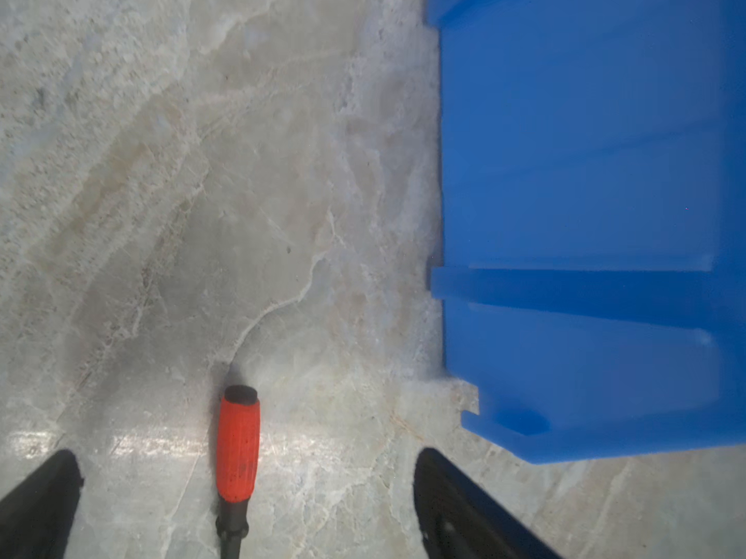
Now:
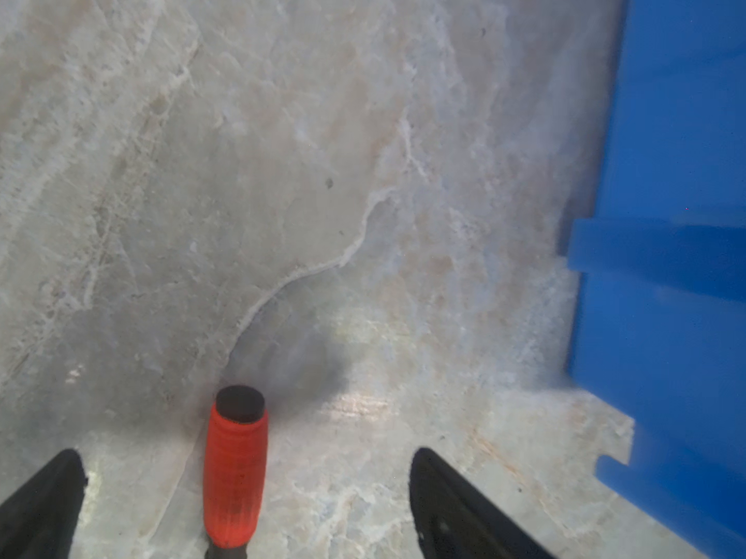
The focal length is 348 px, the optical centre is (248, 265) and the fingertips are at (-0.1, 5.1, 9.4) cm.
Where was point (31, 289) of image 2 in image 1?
[96, 324]
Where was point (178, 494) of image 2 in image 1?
[195, 475]
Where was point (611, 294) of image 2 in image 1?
[457, 311]
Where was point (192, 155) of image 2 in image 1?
[205, 234]
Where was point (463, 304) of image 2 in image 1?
[375, 323]
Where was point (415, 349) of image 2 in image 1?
[349, 355]
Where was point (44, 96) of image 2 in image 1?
[114, 201]
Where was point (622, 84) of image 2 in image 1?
[446, 191]
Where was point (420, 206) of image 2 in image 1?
[343, 262]
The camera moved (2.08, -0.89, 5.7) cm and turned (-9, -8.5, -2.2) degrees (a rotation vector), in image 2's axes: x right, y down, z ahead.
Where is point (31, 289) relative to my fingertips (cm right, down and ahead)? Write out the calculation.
Same point in image 1: (96, 324)
Lens distortion: small
Without the rotation = (96, 324) rotated by (9, 8.5, 2.2) degrees = (155, 263)
Parallax in x = 155 − 31 = 124 px
Pixels from centre = 155 − 248 = -93 px
Depth = (focal length × move right − pixels from centre × move ahead) / parallax = (348 × 2.08 − (-93) × 5.7) / 124 = (723.84 − (-530.1)) / 124 = 1253.94 / 124 = 10.1 cm
Right of the camera = (x − centre x) × depth / focal length = (31 − 248) × 10.1 / 348 = -6.3 cm
Down from the camera = (y − centre y) × depth / focal length = (289 − 265) × 10.1 / 348 = 0.7 cm
Offset = (right, down, depth) − fingertips = (-6.3, 0.7, 10.1) − (-0.1, 5.1, 9.4) = (-6.2, -4.4, 0.7) cm
Would closing now pinch that exact spot? no
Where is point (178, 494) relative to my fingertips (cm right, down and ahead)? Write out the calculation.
Same point in image 1: (195, 475)
Lens distortion: small
Without the rotation = (195, 475) rotated by (9, 8.5, 2.2) degrees = (243, 403)
Parallax in y = 403 − 494 = -91 px
Pixels from centre = 403 − 265 = 138 px
Depth = (focal length × move down − pixels from centre × move ahead) / parallax = (348 × (-0.89) − 138 × 5.7) / (-91) = (-309.72 − 786.6) / (-91) = -1096.32 / (-91) = 12.0 cm
Right of the camera ≈ -2.4 cm
Down from the camera ≈ 7.3 cm
Offset = (right, down, depth) − fingertips = (-2.4, 7.3, 12.0) − (-0.1, 5.1, 9.4) = (-2.3, 2.2, 2.6) cm
Would closing now pinch that exact spot? no
